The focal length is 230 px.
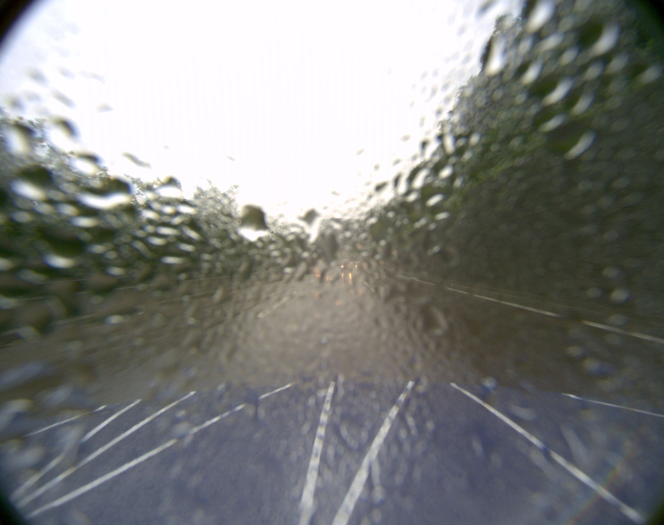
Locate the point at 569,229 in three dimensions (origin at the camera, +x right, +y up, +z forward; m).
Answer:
(7.98, 1.19, 7.86)

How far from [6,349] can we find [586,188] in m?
16.4

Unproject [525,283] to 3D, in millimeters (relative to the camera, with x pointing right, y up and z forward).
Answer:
(7509, -736, 9133)

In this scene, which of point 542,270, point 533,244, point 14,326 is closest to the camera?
point 14,326

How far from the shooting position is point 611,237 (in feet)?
21.4

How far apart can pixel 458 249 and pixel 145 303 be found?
17037 mm

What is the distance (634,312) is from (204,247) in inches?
829

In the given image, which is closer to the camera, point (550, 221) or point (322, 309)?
point (322, 309)

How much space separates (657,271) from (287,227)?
71.5 meters

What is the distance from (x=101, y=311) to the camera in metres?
7.78

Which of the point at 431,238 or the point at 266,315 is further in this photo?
the point at 431,238

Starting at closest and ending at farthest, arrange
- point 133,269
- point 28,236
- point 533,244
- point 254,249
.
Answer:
1. point 533,244
2. point 28,236
3. point 133,269
4. point 254,249

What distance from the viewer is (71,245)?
42.8 feet

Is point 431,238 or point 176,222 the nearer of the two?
point 176,222

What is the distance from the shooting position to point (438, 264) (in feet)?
58.8

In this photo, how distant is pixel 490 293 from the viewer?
9955 mm

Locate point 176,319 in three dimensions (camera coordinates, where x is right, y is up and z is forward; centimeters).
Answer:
(-499, -172, 743)

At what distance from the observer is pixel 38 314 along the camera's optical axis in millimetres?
6284

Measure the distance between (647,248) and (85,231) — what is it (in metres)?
24.4

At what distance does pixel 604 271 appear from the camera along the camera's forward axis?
653 cm

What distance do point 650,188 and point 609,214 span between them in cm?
92

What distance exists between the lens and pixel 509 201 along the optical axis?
11371mm

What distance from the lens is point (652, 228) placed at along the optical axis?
5699 mm
